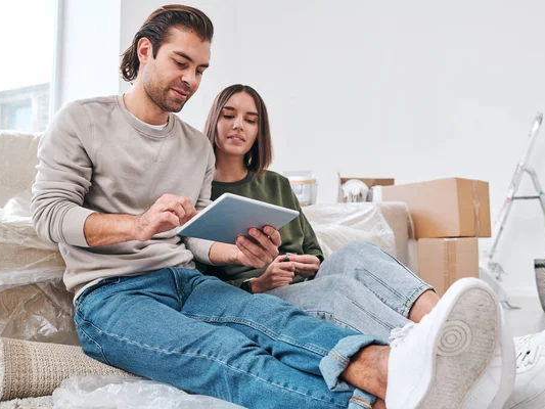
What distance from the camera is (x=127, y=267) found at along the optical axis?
1162 mm

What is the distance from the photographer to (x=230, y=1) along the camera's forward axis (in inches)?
161

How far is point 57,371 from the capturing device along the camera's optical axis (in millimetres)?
1086

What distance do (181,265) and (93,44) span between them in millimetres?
2042

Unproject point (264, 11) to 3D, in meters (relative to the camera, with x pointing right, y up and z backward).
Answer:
(-0.06, 1.36, -4.32)

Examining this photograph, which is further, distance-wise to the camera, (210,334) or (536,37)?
(536,37)

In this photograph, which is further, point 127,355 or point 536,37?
point 536,37

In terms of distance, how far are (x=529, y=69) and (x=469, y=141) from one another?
539 millimetres

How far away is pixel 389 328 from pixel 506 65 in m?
3.07

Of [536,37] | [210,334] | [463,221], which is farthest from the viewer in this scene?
[536,37]

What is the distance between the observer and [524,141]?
11.9 ft

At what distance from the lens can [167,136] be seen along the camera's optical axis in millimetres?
1311

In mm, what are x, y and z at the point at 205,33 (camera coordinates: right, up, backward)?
(-142, 360, -1287)

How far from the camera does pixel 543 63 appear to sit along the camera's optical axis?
3.59m

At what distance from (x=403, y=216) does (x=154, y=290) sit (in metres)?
1.64

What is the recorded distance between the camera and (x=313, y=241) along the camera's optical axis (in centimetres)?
163

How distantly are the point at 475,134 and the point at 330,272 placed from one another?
2725mm

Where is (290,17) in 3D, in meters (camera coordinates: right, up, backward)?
(0.13, 1.32, -4.32)

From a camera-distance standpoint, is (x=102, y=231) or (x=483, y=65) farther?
(x=483, y=65)

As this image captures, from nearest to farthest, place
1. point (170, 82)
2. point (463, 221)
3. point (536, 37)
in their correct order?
point (170, 82) < point (463, 221) < point (536, 37)

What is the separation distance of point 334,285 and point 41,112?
232 cm

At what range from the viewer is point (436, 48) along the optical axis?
3893 mm

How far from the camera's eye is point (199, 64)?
1283mm
